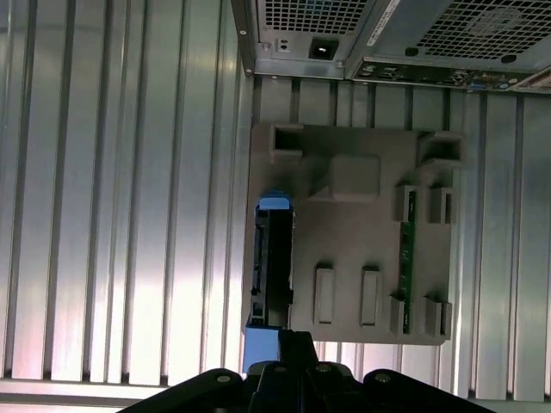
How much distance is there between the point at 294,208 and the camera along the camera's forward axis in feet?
1.130

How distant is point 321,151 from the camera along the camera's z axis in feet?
1.140

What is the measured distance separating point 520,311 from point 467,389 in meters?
0.098

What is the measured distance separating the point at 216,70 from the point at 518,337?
16.65 inches

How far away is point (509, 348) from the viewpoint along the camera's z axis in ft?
1.158

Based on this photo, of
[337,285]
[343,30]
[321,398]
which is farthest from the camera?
[337,285]

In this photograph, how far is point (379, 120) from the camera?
1.165ft

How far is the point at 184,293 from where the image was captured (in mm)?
349

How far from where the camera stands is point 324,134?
0.348 metres

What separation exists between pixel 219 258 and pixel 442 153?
9.67 inches

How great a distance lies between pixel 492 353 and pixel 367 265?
0.539ft

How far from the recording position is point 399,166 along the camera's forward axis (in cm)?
34.8

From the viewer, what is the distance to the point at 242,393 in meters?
0.101

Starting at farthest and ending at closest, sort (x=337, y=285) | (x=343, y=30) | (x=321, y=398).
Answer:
(x=337, y=285) → (x=343, y=30) → (x=321, y=398)

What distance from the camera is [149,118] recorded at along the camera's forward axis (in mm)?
352

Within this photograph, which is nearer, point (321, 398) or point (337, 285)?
point (321, 398)

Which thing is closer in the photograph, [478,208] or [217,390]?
[217,390]

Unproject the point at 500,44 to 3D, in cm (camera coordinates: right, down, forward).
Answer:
(17.5, -13.0, 26.2)

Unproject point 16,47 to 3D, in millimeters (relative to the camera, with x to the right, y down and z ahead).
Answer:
(-270, -170, 351)

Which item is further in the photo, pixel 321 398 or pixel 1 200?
pixel 1 200

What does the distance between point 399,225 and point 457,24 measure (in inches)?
7.16

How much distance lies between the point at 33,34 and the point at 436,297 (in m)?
0.498

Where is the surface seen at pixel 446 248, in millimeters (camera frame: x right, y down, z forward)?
(174, 38, 346)
